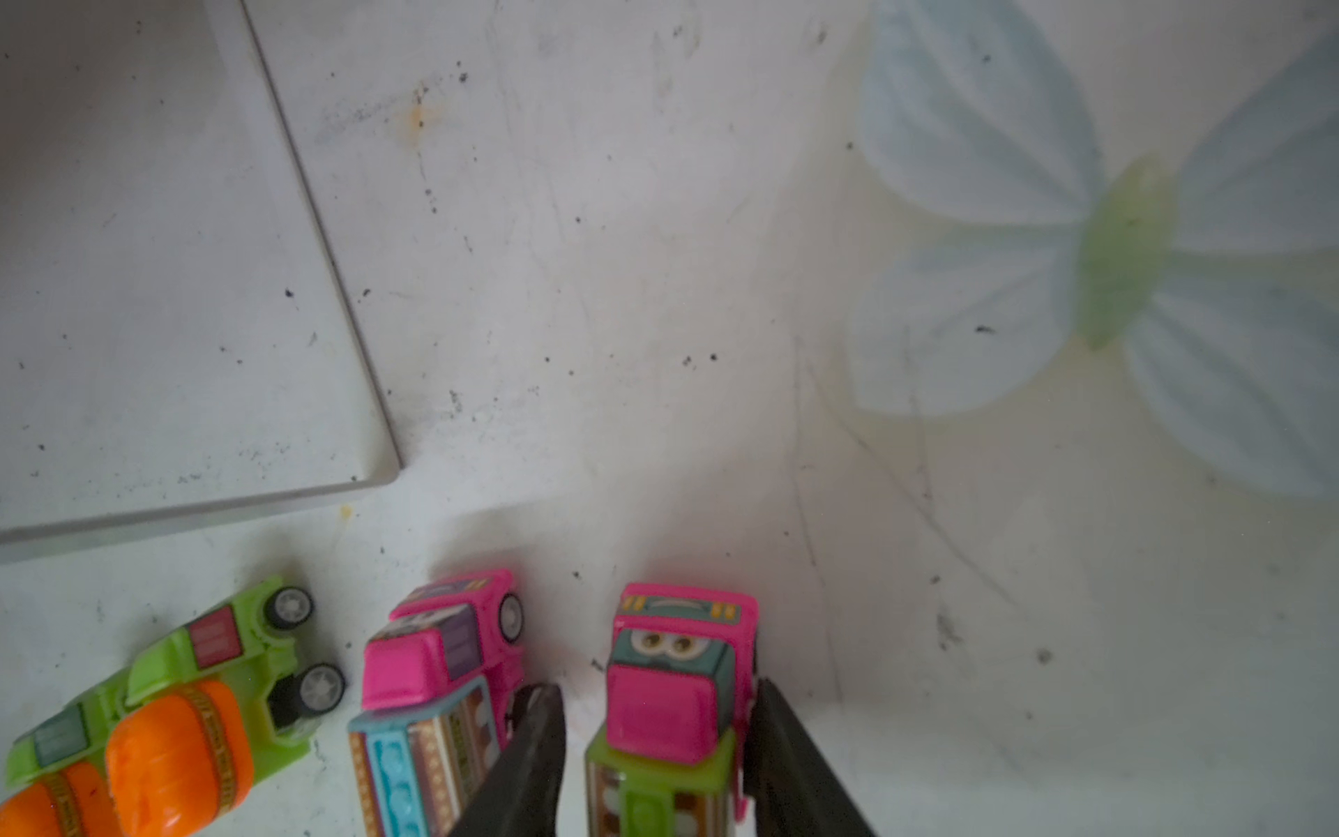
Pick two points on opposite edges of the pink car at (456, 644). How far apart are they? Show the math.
Physical size ≈ 3.1 cm
Opposite edges: (383, 628), (521, 658)
Apparent size = sqrt((521 - 383)^2 + (658 - 628)^2) = 141 px
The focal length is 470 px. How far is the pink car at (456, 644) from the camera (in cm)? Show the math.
Distance from the camera = focal length * physical size / apparent size = 470 * 3.1 / 141 = 10.3 cm
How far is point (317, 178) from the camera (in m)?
0.133
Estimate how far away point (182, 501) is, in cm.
15.1
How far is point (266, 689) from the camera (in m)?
0.122
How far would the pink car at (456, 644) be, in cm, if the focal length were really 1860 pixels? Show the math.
Distance from the camera = focal length * physical size / apparent size = 1860 * 3.1 / 141 = 40.9 cm
